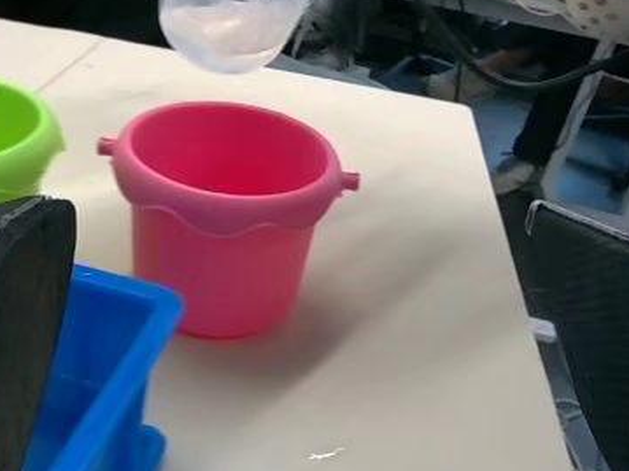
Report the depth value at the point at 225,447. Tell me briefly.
About 12.3 inches.
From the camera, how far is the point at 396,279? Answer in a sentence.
It's about 17.5 inches away.
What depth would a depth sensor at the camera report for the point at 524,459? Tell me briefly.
Looks like 13.5 inches.
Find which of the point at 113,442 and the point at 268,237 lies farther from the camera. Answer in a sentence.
I'd go with the point at 268,237.
